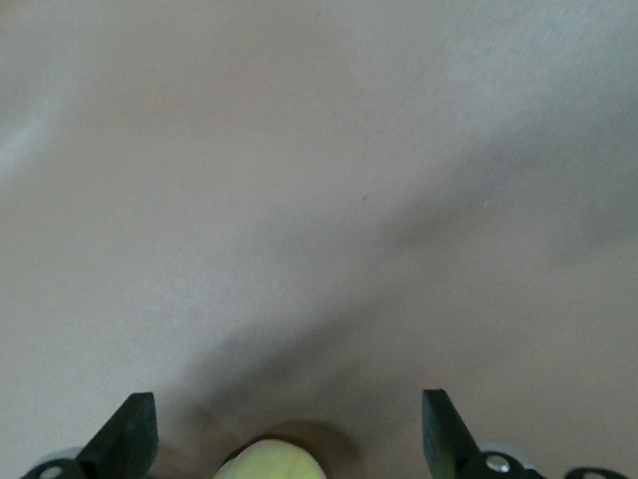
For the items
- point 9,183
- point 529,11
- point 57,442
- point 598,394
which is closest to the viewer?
point 529,11

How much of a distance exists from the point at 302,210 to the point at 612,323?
0.578ft

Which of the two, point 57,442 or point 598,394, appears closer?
point 598,394

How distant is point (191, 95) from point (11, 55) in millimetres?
129

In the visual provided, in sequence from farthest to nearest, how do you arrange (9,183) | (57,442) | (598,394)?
(57,442), (9,183), (598,394)

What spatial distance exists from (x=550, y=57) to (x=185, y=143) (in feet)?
0.671

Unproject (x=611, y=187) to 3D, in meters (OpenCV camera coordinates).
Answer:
(0.146, -0.026, 0.224)

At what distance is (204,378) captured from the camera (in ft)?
0.984

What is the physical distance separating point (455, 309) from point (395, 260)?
43mm

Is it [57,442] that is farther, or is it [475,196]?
[57,442]

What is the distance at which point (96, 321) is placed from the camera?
12.30 inches

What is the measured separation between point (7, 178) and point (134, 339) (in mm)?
140

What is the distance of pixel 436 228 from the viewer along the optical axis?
9.76 inches

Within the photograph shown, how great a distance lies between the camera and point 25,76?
0.290 m

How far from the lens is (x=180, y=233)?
285 mm

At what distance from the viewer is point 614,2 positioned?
210mm

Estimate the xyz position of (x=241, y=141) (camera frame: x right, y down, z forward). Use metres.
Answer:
(-0.045, -0.058, 0.265)

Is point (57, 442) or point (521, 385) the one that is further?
point (57, 442)

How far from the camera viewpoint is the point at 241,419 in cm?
29.8

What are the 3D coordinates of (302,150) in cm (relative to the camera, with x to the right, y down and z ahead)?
(-0.9, -5.1, 25.8)

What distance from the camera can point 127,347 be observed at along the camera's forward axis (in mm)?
310

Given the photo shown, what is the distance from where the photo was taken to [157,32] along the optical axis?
0.870 ft

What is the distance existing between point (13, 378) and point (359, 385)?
10.37 inches
